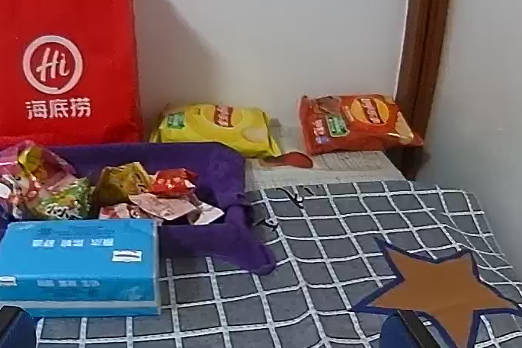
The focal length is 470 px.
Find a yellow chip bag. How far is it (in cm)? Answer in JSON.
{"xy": [243, 129], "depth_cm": 70.6}
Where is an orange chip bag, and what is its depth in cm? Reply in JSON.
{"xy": [361, 122], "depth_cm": 72.6}
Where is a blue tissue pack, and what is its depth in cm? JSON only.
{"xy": [48, 266], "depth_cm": 39.9}
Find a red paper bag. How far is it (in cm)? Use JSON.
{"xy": [52, 39], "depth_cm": 58.7}
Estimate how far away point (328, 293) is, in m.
0.444
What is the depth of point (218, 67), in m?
0.748
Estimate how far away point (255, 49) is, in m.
0.739
